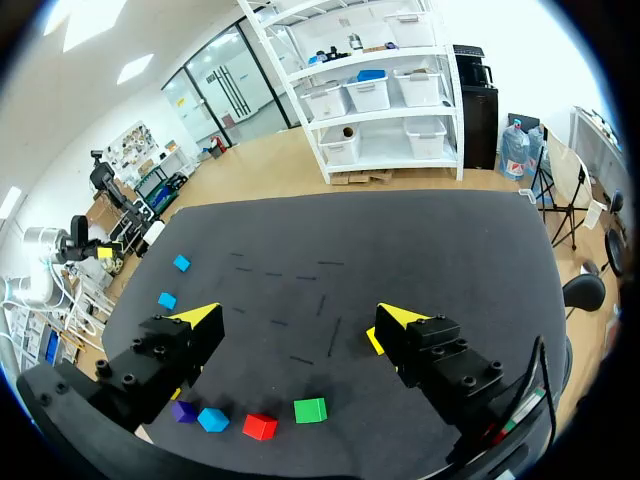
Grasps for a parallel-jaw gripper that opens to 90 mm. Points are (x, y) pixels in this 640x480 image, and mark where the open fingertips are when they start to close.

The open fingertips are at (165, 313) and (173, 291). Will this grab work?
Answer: Yes

